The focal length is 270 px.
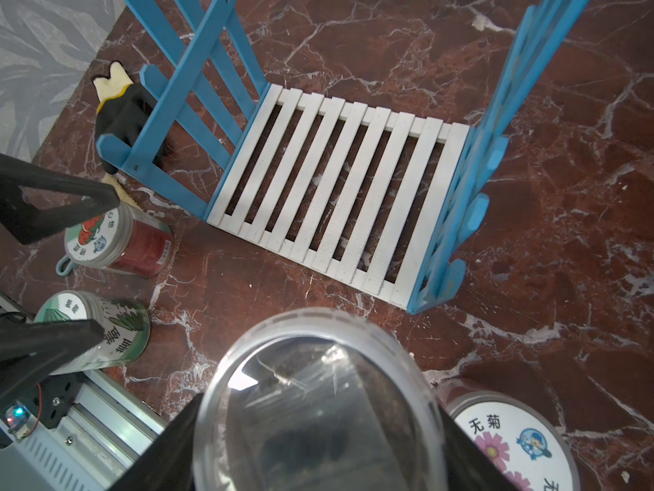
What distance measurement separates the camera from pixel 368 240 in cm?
33.0

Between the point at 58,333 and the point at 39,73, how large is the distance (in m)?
0.683

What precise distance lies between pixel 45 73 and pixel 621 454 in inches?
38.69

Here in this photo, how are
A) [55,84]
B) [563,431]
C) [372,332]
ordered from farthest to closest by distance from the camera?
[55,84] > [563,431] > [372,332]

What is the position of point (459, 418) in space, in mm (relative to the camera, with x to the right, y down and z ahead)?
(95, 116, 204)

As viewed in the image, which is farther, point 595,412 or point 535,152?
point 535,152

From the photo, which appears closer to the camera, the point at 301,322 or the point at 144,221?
the point at 301,322

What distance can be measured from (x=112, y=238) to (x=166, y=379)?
0.174 meters

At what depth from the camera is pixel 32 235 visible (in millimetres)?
184

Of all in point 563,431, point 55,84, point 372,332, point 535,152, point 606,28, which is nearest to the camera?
point 372,332

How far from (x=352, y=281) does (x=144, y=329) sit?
0.277 meters

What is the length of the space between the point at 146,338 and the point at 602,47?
652mm

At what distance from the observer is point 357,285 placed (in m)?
0.309

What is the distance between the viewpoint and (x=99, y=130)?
1.425ft

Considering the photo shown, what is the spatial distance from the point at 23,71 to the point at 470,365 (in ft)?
2.804

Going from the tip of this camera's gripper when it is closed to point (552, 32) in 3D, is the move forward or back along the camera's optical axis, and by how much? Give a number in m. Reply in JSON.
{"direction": "forward", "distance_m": 0.038}

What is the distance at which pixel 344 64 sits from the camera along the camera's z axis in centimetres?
40.9

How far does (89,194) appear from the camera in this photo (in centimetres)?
17.8

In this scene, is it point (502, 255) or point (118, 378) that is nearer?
point (502, 255)

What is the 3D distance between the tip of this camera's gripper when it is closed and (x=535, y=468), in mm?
191

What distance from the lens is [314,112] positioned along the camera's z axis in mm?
374

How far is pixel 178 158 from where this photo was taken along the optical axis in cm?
42.2

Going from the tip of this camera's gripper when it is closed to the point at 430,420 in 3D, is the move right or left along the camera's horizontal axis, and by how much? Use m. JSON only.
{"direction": "right", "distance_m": 0.029}

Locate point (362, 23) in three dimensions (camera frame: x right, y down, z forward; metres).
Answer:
(0.052, -0.312, 0.422)

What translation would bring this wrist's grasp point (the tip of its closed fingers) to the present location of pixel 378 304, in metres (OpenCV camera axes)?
(0.062, 0.011, 0.221)

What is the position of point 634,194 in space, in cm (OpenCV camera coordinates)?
(31.3, -4.8, 30.2)

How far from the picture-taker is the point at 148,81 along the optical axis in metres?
0.241
